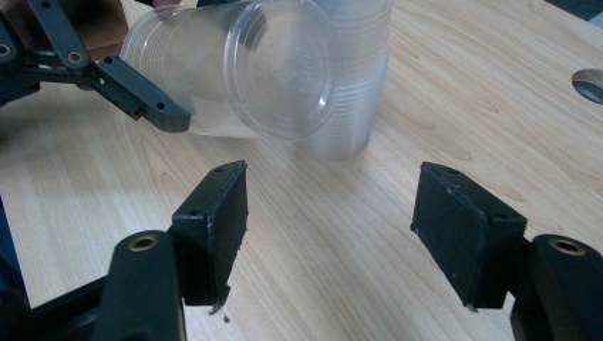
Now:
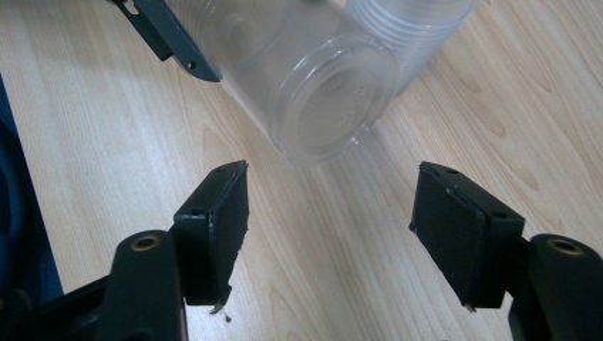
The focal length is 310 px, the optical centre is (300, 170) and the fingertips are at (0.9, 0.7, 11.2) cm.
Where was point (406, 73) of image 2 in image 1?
[360, 126]
